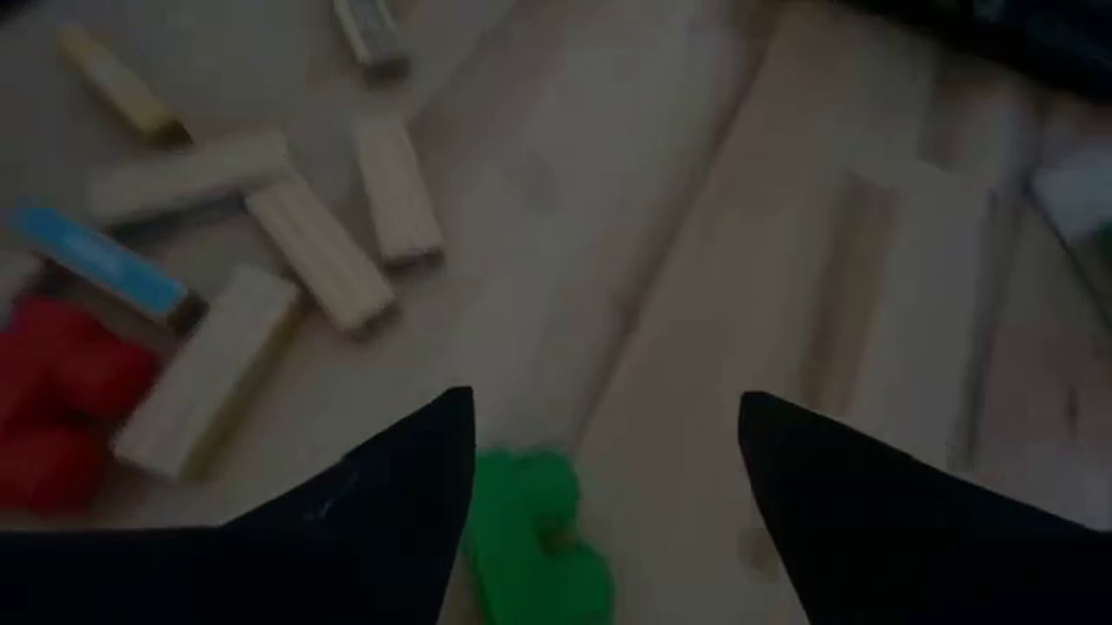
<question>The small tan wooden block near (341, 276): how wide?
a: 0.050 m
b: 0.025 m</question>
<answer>b</answer>
